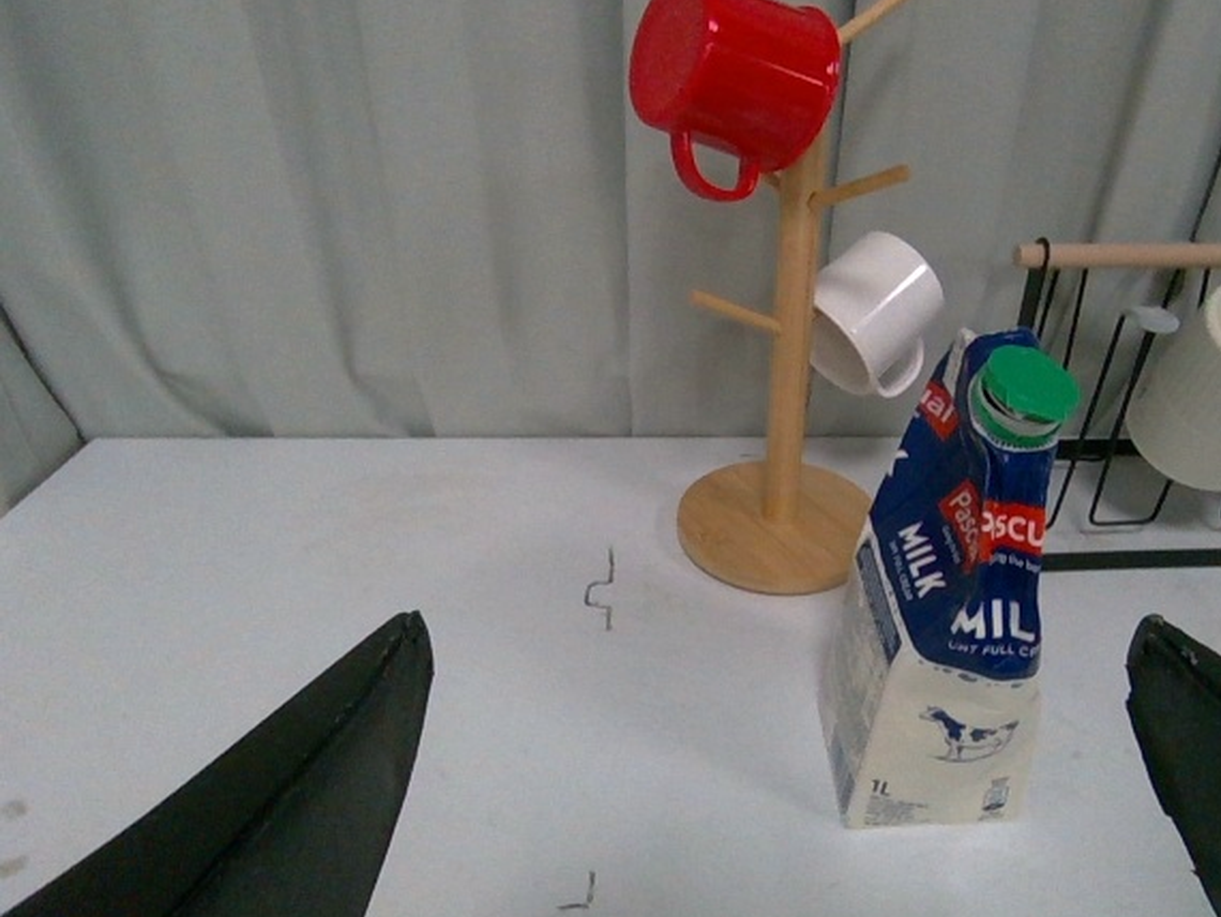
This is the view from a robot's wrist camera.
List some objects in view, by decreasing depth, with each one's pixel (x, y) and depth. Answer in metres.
white mug: [875, 303], 0.465 m
blue and white milk carton: [930, 690], 0.306 m

